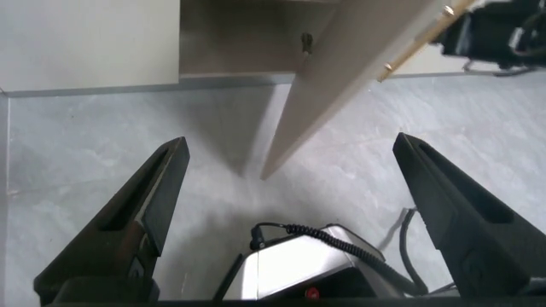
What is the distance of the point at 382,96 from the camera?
1.185 meters

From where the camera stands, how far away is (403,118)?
3.875 ft

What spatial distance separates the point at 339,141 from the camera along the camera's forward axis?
1.029m

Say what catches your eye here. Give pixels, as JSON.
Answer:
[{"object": "door", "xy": [358, 77]}]

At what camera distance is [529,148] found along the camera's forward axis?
1428 millimetres

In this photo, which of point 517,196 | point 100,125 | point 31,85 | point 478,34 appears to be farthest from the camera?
point 517,196

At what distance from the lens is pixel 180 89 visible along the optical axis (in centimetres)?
89.2

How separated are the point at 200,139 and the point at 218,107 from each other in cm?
13.2

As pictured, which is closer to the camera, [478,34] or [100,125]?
[478,34]

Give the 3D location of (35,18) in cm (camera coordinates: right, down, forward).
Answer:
(-43.1, -25.9, 48.8)

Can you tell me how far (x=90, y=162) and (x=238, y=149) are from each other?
1.381 feet

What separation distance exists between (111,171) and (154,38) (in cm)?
38.7

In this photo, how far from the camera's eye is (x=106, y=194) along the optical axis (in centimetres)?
73.7

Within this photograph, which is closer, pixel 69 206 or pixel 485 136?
pixel 69 206

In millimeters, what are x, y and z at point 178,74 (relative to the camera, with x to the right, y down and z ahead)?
(-256, -235, 753)

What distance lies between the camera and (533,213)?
4.160ft

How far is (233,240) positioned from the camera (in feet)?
2.601

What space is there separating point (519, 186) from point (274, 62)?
1337 millimetres
